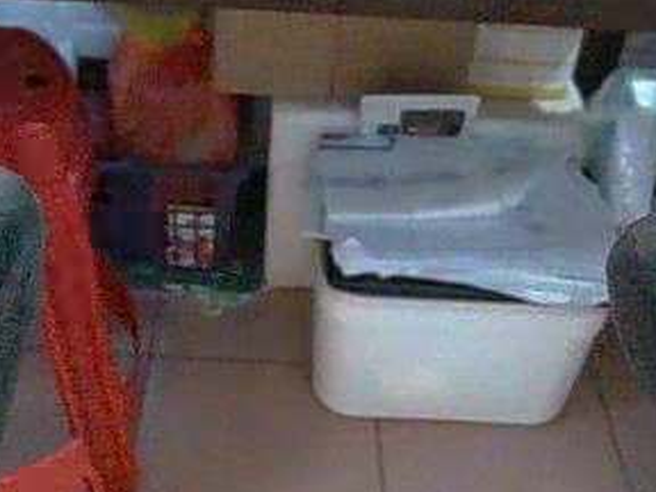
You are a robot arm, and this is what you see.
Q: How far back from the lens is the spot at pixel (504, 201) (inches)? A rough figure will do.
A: Approx. 40 in.
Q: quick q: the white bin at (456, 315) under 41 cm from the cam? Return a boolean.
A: False
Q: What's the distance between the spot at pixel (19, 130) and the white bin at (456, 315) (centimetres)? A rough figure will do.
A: Approx. 51 cm.
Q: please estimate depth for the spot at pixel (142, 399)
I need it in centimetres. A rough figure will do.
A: Approx. 113 cm.
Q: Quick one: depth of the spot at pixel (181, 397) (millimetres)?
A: Approx. 1138 mm.
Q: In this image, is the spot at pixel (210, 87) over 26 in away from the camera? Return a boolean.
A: True
